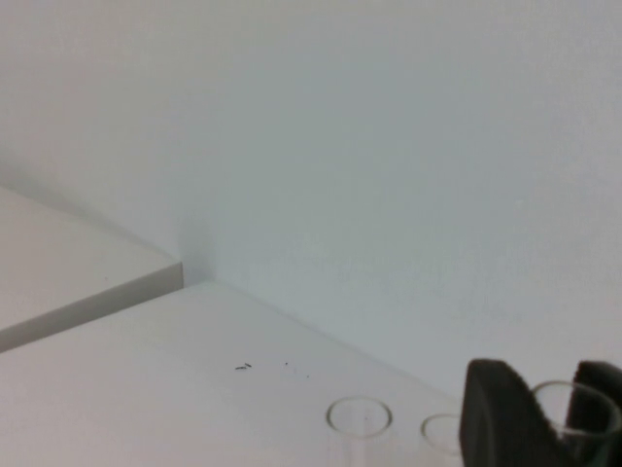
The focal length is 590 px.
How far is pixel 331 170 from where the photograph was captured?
1.425 feet

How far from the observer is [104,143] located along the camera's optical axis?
24.30 inches

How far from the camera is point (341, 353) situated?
0.476m

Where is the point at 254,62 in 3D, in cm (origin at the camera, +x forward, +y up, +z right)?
(44.9, 13.6, -3.7)

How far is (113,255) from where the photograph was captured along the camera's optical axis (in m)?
0.615

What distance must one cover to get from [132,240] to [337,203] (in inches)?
11.43

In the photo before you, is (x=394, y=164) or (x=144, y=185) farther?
(x=144, y=185)

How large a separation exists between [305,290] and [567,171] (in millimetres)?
233

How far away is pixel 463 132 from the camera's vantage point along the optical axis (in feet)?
1.174

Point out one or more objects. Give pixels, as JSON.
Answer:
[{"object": "clear test tube", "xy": [573, 408]}]

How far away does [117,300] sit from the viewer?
559 millimetres

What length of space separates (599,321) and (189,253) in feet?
1.231

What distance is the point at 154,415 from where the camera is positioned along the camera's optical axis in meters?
0.401

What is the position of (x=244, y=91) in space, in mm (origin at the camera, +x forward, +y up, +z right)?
(466, 118, -46)

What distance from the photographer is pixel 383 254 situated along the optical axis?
0.426 m

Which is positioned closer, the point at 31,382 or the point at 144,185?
the point at 31,382

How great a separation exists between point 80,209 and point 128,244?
94 millimetres

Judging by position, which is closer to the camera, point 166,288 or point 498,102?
point 498,102
